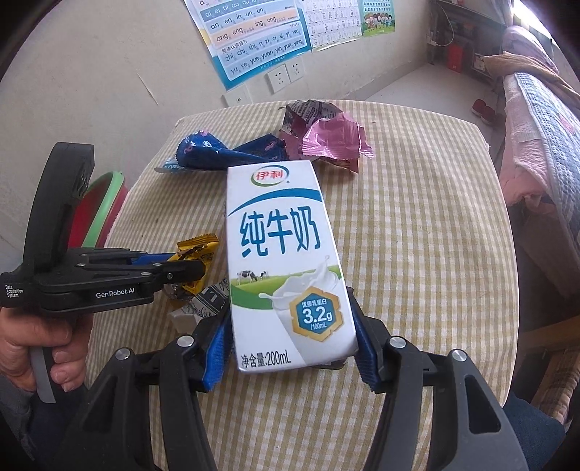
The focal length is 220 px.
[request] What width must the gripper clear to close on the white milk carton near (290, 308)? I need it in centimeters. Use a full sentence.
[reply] The width of the white milk carton near (290, 308) is 4.9 cm.
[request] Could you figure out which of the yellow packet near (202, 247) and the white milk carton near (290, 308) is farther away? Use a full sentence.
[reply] Of the yellow packet near (202, 247) and the white milk carton near (290, 308), the one sitting further away is the yellow packet.
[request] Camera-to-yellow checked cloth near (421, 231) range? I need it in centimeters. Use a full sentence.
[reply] Along the camera's viewing axis, the yellow checked cloth near (421, 231) is 17.4 cm out.
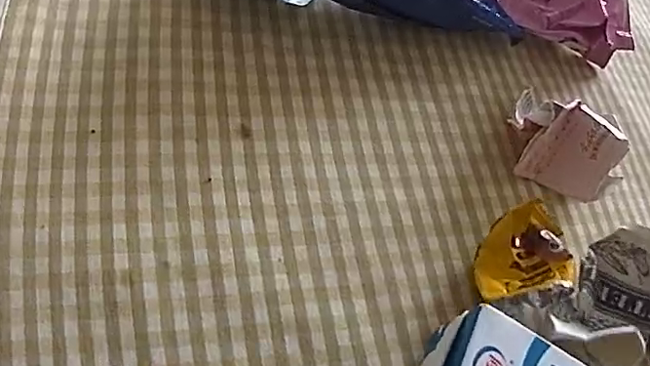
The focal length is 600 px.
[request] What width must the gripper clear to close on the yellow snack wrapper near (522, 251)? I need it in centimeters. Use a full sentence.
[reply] The width of the yellow snack wrapper near (522, 251) is 4.1 cm.
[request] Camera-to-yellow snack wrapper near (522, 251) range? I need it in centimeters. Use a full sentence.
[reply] Along the camera's viewing axis, the yellow snack wrapper near (522, 251) is 26.0 cm out.
